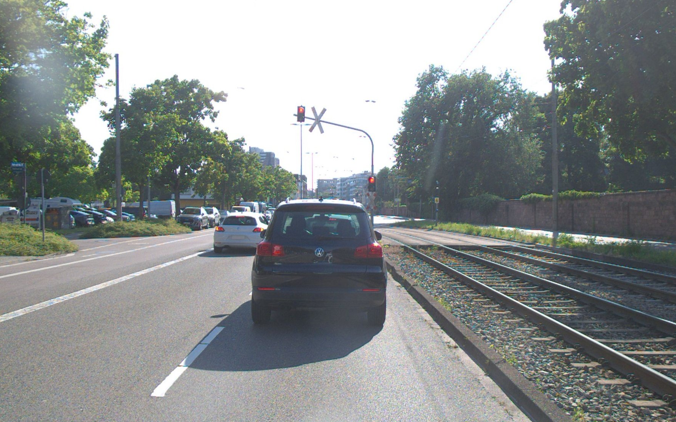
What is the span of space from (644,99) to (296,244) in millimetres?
18087

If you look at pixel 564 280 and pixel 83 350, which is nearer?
pixel 83 350

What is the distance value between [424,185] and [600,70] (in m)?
53.8

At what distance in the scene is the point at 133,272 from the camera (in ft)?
48.0

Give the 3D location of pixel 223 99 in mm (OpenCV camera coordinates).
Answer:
(-9731, -9022, 52421)

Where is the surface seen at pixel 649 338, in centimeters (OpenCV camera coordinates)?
(397, 155, 773)

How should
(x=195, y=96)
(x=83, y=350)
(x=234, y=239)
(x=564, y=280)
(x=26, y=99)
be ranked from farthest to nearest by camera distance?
(x=195, y=96), (x=26, y=99), (x=234, y=239), (x=564, y=280), (x=83, y=350)

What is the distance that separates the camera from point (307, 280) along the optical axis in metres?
7.63

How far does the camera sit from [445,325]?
8.51m

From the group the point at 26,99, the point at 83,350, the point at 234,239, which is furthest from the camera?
the point at 26,99

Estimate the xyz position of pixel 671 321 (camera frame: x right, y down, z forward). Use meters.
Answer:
(4.68, 1.48, 8.52)

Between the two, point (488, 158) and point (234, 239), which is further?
point (488, 158)

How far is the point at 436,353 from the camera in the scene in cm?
675

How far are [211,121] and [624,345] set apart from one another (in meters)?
48.4

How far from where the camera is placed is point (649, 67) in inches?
813

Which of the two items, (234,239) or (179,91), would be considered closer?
(234,239)

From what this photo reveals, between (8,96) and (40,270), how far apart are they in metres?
7.14

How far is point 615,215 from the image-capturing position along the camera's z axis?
101ft

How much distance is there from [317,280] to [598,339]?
11.7 feet

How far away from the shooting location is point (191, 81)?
50.5 m

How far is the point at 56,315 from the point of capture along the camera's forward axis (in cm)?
870

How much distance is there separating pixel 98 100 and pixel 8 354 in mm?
22437

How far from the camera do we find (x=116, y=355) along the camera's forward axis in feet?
21.2
